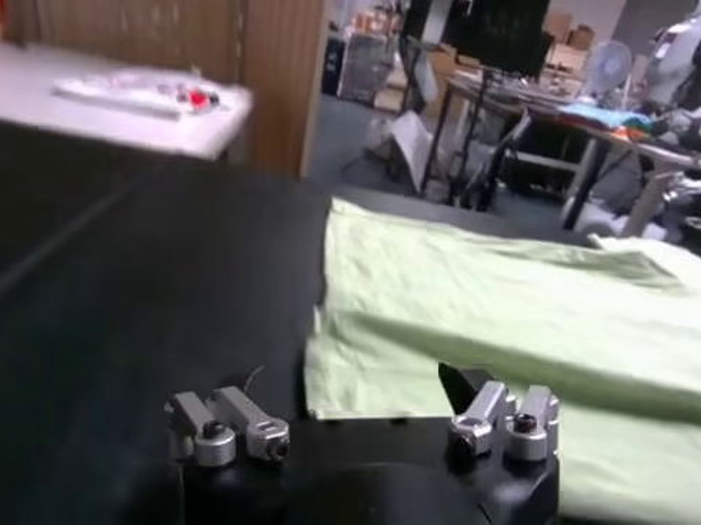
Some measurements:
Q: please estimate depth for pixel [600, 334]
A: Its depth is about 0.383m.
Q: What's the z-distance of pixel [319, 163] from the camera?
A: That's 3.487m.
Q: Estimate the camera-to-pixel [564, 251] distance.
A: That's 0.524m.
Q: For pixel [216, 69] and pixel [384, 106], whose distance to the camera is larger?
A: Pixel [384, 106] lies farther out.
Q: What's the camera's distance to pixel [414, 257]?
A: Roughly 0.444m.
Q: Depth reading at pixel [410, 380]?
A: 0.283m from the camera.
